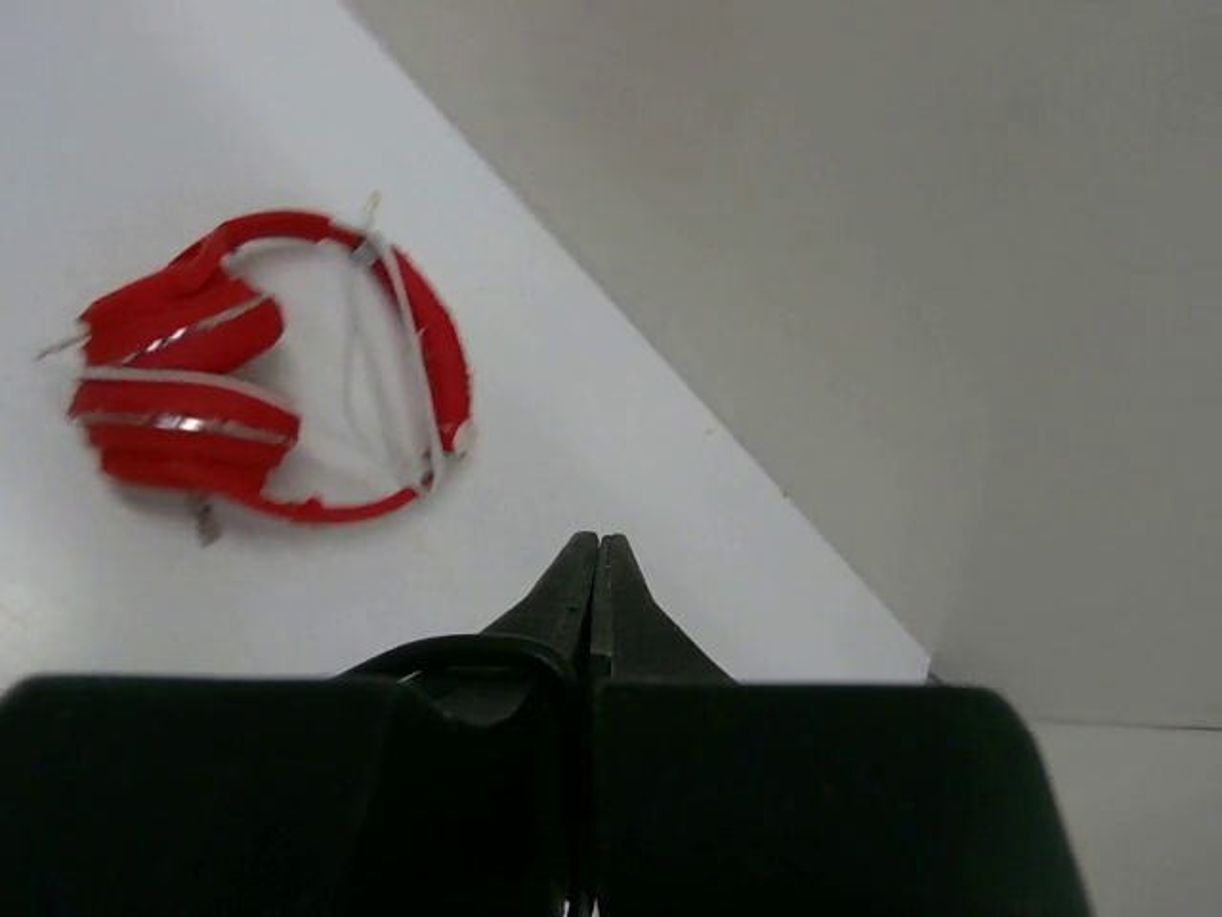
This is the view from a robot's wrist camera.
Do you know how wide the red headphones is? Maybe 7.6 in.
